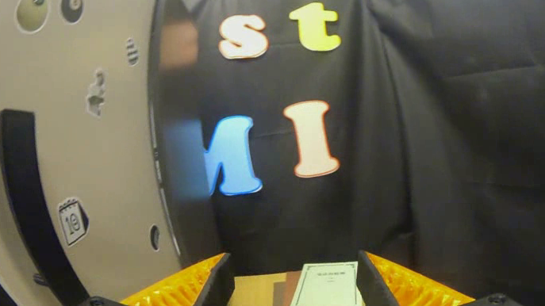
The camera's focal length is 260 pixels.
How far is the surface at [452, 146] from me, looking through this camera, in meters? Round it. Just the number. 0.64
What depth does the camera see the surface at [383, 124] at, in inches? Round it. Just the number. 35
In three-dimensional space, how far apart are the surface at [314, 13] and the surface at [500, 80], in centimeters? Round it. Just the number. 82
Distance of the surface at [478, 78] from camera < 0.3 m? No.
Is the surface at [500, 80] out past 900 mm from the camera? No.
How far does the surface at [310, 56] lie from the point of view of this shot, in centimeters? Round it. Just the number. 95
